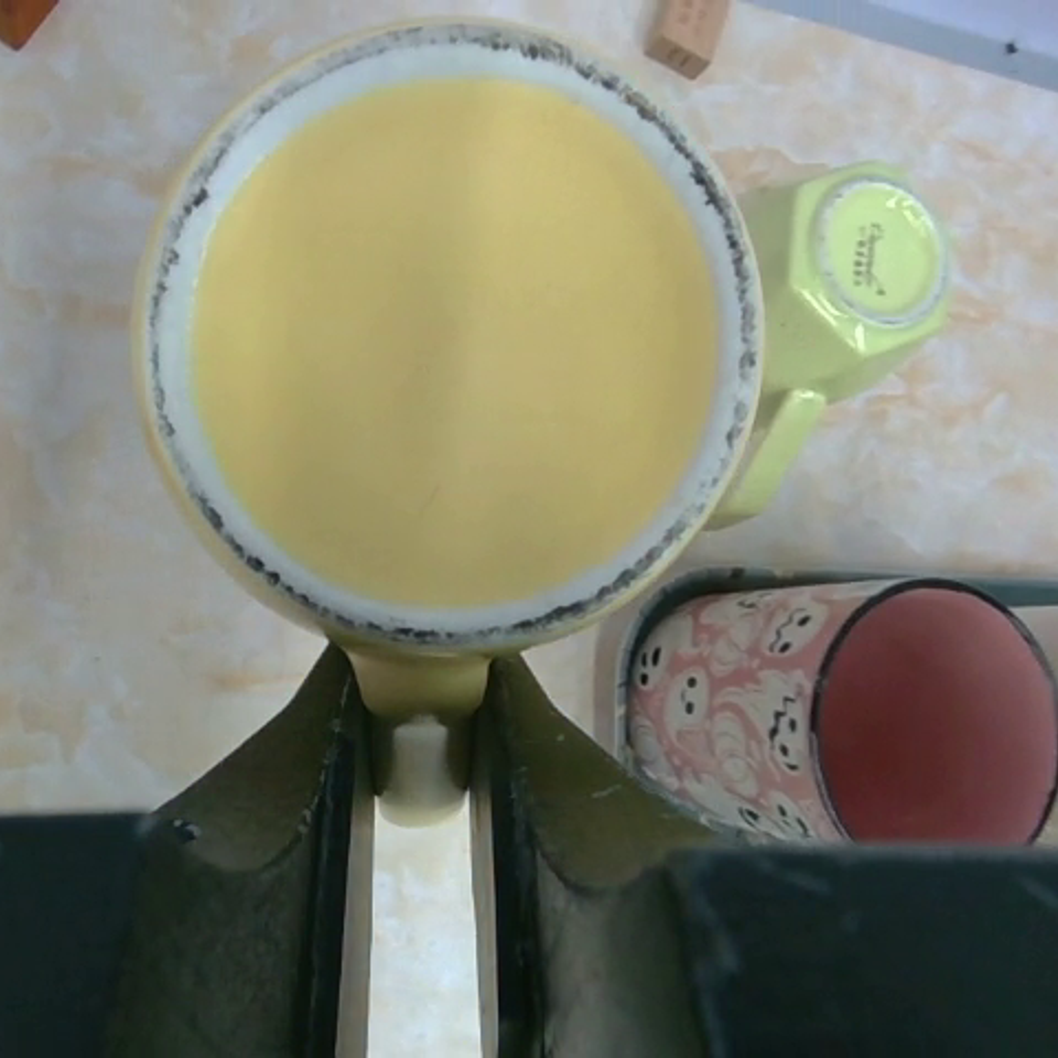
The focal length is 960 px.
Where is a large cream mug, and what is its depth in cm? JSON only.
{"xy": [419, 649], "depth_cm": 9.2}
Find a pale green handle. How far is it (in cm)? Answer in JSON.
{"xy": [796, 413], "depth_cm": 31.3}
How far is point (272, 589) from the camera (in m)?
0.09
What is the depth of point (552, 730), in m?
0.10
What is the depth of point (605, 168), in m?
0.09
